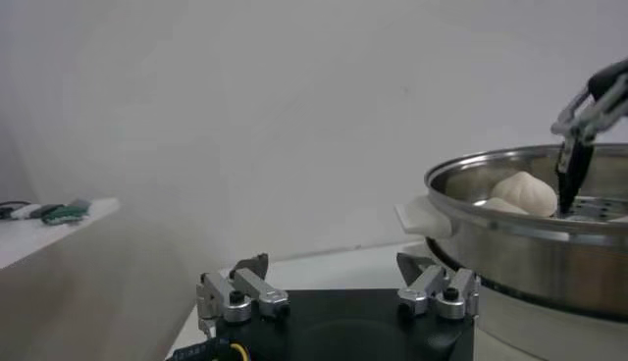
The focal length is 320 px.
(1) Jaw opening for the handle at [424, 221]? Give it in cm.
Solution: It measures about 4.1cm.
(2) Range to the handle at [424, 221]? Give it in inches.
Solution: Looks like 12.7in.
